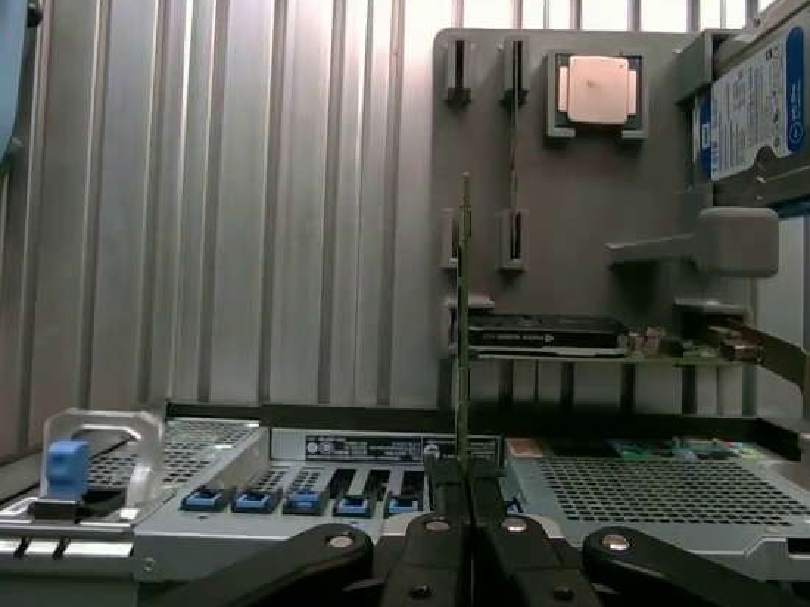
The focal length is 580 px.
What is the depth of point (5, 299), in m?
0.376
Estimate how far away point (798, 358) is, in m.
0.261
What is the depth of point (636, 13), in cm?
39.1
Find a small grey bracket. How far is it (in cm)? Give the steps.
Position in the image: (460, 50)
Opposite edges: (457, 106), (461, 39)
Span in the image = √((461 − 457)² + (106 − 39)²) = 67 px
Real span ≈ 4.2 cm
Depth = focal length × real span / span in the image = 580 × 4.2 / 67 = 36.4 cm
